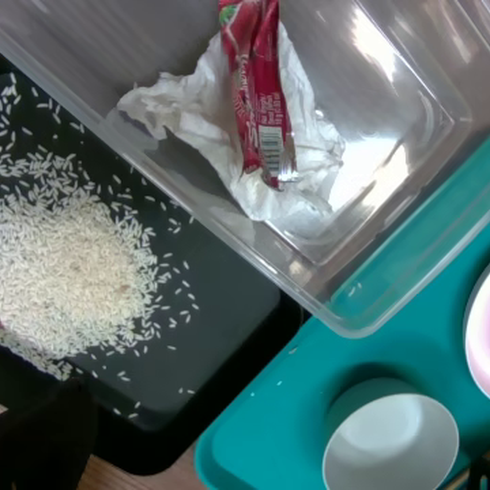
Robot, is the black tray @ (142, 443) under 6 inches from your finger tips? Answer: nope
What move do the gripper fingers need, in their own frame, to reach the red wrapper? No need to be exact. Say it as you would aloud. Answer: left one inch, then up two inches, then forward eight inches
